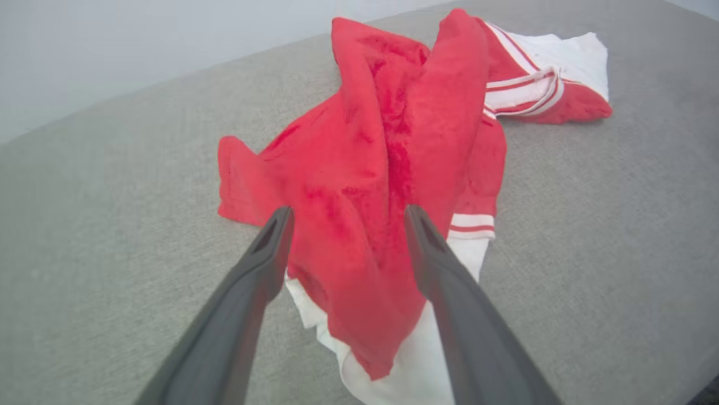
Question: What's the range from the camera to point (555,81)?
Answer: 221 millimetres

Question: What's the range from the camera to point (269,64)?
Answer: 344 millimetres

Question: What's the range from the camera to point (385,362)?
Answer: 147 millimetres

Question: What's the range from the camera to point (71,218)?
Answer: 224 millimetres

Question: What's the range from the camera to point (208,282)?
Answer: 184 millimetres

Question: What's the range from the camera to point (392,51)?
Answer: 268 millimetres

